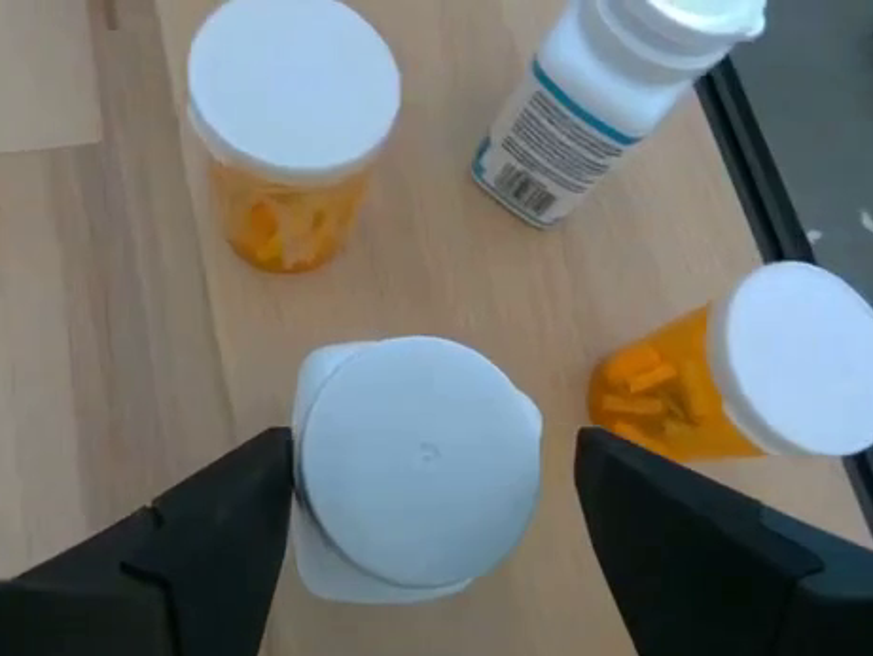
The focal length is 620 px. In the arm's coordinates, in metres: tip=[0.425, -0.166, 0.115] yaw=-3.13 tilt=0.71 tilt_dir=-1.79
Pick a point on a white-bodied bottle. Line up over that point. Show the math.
White-bodied bottle: pixel (417, 461)
Going straight down, the gripper lands at: (443, 446)
Gap right in the picture ≈ -0.008 m
Gap up in the picture ≈ -0.005 m
Picture right, in the arm's axes = (cos(yaw), sin(yaw)) = (cos(-3.13), sin(-3.13)) = (-1.000, -0.012)
Picture up, in the arm's axes = (-sin(yaw), cos(yaw)) = (0.012, -1.000)
Move = gap right × picture right + gap up × picture up = -0.008 × (-1.000, -0.012) + (-0.005) × (0.012, -1.000) = (0.008, 0.005) m
Goal = tip + move = (0.425, -0.166) + (0.008, 0.005) = (0.433, -0.161) m
Length of the move = √(0.008² + 0.005²) = 0.009 m
Lined up before moving (within 0.02 m)? 0.009 < 0.02, so yes
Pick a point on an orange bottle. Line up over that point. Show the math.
Orange bottle: pixel (290, 129)
Going straight down, the gripper lands at: (443, 446)
Gap right in the picture ≈ -0.031 m
Gap up in the picture ≈ 0.064 m
Picture right, in the arm's axes = (cos(yaw), sin(yaw)) = (cos(-3.13), sin(-3.13)) = (-1.000, -0.012)
Picture up, in the arm's axes = (-sin(yaw), cos(yaw)) = (0.012, -1.000)
Move = gap right × picture right + gap up × picture up = -0.031 × (-1.000, -0.012) + 0.064 × (0.012, -1.000) = (0.032, -0.064) m
Goal = tip + move = (0.425, -0.166) + (0.032, -0.064) = (0.457, -0.230) m
Length of the move = √(0.032² + (-0.064)²) = 0.072 m
Lined up before moving (within 0.02 m)? 0.072 ≥ 0.02, so no
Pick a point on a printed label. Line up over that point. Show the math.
Printed label: pixel (557, 146)
Going straight down, the gripper lands at: (443, 446)
Gap right in the picture ≈ 0.043 m
Gap up in the picture ≈ 0.089 m
Picture right, in the arm's axes = (cos(yaw), sin(yaw)) = (cos(-3.13), sin(-3.13)) = (-1.000, -0.012)
Picture up, in the arm's axes = (-sin(yaw), cos(yaw)) = (0.012, -1.000)
Move = gap right × picture right + gap up × picture up = 0.043 × (-1.000, -0.012) + 0.089 × (0.012, -1.000) = (-0.042, -0.090) m
Goal = tip + move = (0.425, -0.166) + (-0.042, -0.090) = (0.383, -0.256) m
Length of the move = √((-0.042)² + (-0.090)²) = 0.099 m
Lined up before moving (within 0.02 m)? 0.099 ≥ 0.02, so no
